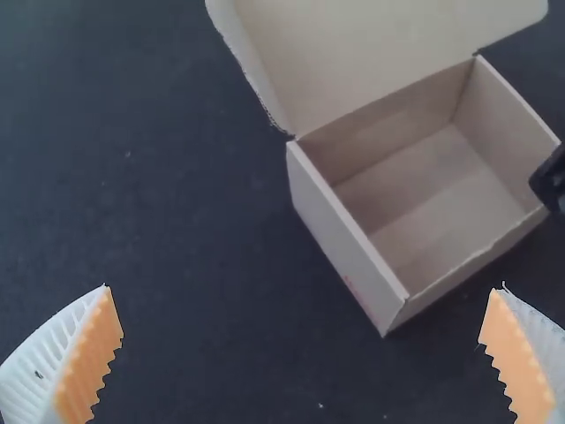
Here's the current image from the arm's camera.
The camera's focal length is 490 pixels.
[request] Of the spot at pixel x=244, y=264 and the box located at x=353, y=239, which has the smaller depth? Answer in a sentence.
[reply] The spot at pixel x=244, y=264 and the box located at x=353, y=239 differ in depth, and the closer of them is the box located at x=353, y=239.
